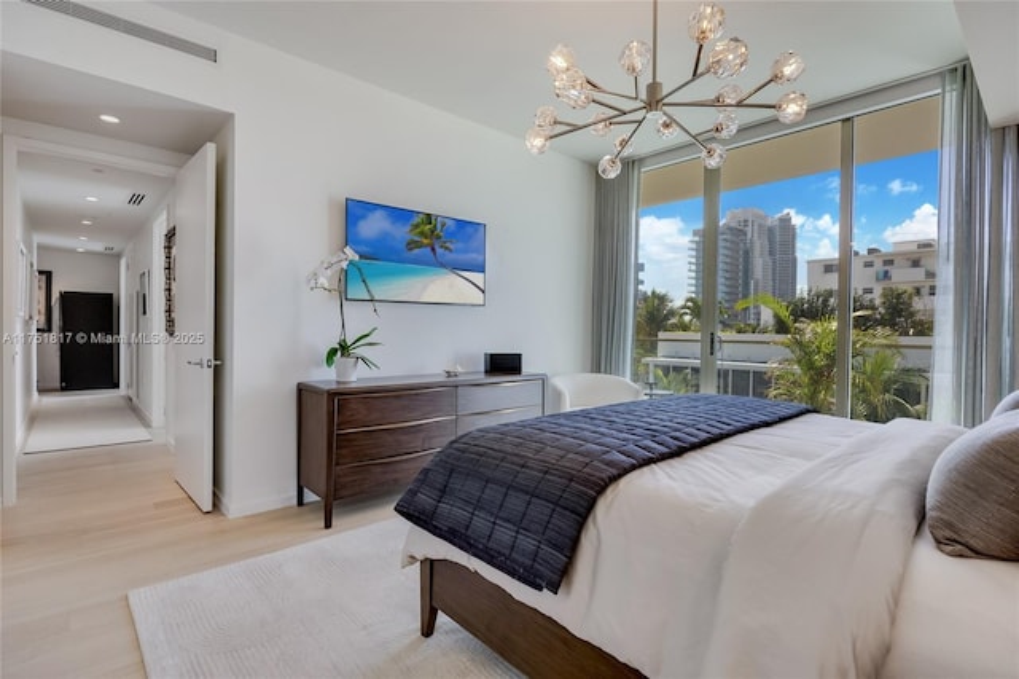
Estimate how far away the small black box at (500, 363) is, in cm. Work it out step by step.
Endpoints: (484, 363), (522, 363)
True span ~ 31.9 cm
Span in pixels = 522 - 484 = 38 px
Focal length ~ 480 px
Depth = focal length * true span / span in pixels = 480 * 31.9 / 38 = 402.9 cm
